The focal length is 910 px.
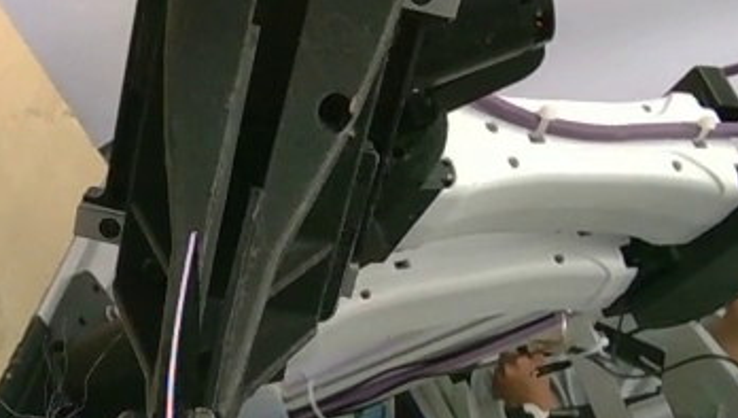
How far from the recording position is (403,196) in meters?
0.373

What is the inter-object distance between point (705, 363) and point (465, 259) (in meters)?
0.457

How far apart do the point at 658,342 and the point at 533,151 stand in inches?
22.53

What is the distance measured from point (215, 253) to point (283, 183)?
21mm

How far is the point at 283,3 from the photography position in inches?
8.27

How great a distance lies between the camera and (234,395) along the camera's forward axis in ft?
0.581

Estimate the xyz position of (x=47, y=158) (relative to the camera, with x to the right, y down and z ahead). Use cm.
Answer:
(-23.2, -3.8, 63.5)

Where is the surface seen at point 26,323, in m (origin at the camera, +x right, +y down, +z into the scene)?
(-0.206, 0.068, 0.520)

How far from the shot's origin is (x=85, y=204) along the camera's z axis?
9.62 inches

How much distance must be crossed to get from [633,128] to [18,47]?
44.8cm

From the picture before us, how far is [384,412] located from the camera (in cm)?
103.3

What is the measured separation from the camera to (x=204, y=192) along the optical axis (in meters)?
0.187

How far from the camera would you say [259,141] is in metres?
0.202

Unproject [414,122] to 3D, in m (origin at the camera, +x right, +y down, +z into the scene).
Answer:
(0.015, -0.032, 0.350)

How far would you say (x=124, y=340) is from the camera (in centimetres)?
49.6

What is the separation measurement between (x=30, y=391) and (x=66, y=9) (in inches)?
13.19

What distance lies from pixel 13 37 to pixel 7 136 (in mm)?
112

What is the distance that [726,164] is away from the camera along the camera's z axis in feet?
1.554
